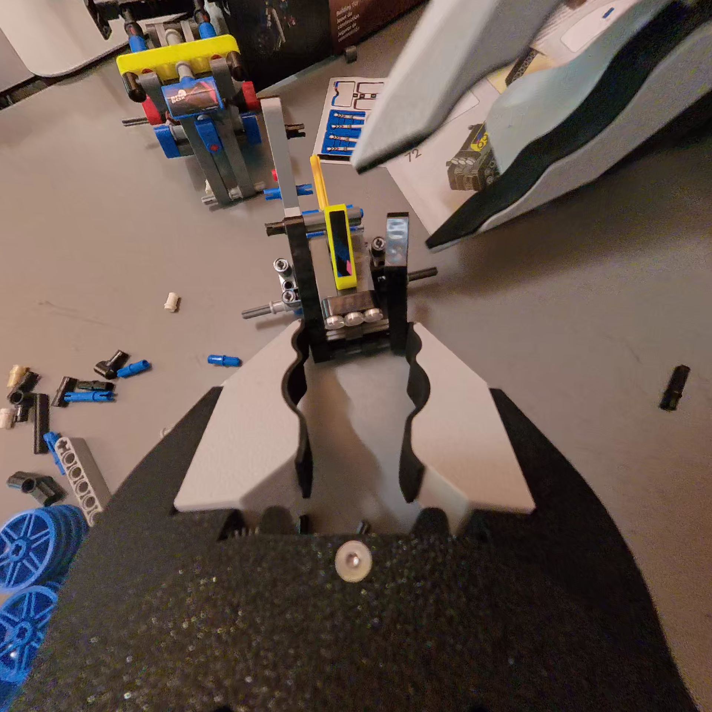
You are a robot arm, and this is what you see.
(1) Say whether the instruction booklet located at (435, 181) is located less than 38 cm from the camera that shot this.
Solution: Yes
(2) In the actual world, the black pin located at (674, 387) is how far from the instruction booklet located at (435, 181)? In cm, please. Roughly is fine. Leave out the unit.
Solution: 16
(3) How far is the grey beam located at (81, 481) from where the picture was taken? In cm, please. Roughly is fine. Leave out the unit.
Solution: 14
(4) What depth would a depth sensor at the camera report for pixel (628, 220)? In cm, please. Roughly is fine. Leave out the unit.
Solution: 17
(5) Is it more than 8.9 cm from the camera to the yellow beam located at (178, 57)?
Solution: Yes
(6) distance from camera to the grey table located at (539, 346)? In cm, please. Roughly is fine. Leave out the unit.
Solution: 15
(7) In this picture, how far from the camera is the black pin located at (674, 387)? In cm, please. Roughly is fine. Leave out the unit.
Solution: 14
